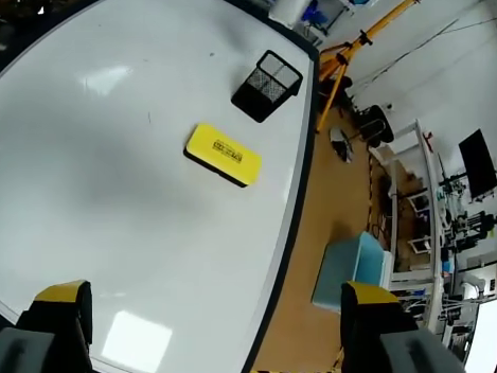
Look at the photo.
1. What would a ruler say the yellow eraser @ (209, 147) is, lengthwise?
0.110 m end to end.
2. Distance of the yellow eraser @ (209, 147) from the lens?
The camera is 0.303 m from the yellow eraser @ (209, 147).
